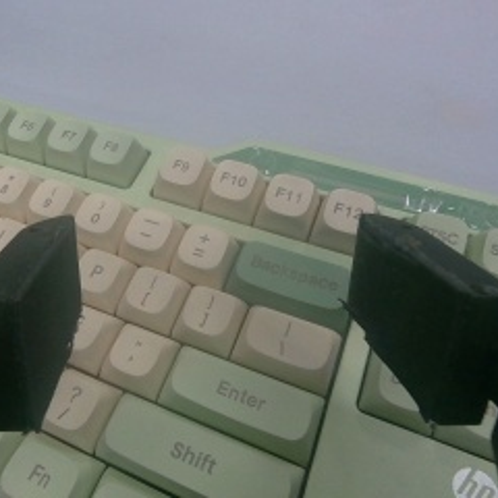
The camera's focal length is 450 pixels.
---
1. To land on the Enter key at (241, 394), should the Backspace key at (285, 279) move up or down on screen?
down
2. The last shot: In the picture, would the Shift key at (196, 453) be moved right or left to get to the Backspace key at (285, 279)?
right
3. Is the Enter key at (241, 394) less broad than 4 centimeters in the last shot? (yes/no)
yes
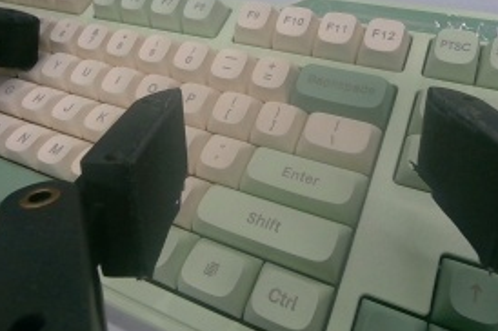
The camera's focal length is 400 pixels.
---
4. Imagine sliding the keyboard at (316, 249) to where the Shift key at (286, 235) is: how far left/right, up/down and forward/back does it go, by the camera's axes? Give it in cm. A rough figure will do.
1 left / 0 up / 0 forward
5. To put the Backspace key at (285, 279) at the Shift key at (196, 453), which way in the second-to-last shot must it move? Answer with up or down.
down
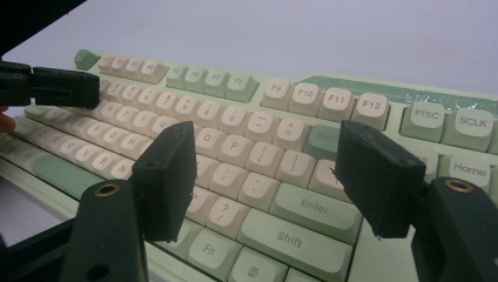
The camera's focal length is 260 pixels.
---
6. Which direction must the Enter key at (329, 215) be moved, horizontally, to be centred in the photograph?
left
